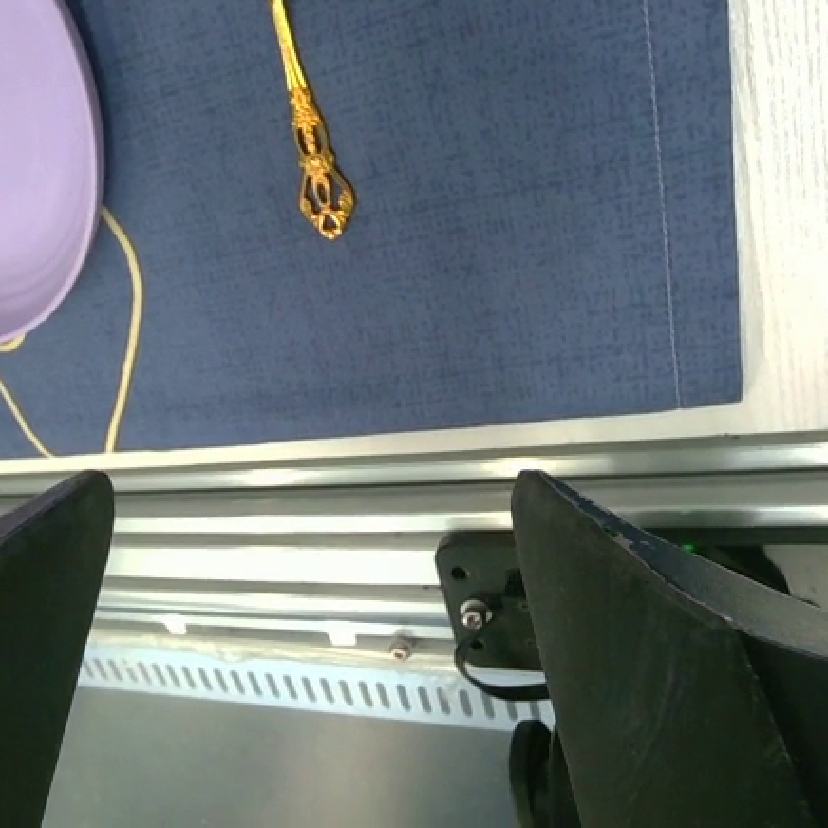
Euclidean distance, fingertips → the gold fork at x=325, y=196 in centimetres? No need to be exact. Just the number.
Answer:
15
